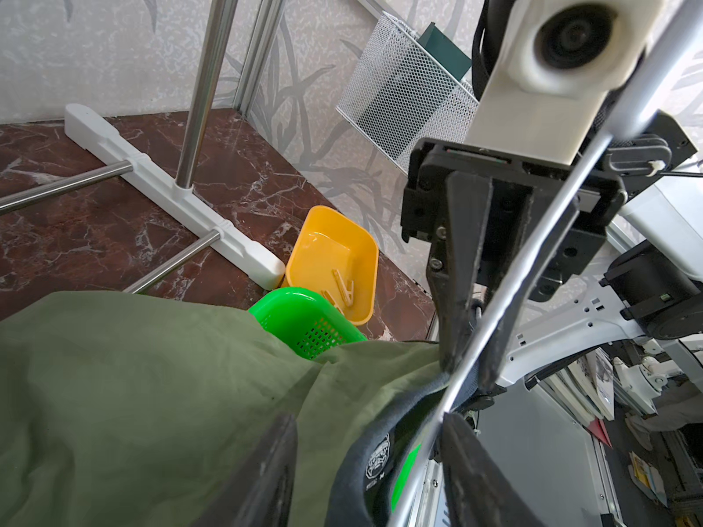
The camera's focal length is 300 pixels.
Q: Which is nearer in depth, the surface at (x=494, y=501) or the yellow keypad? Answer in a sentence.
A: The camera can't see the yellow keypad from here.
Q: Locate the yellow tub and estimate the distance from the camera (inches).
A: (x=317, y=217), 24.3in
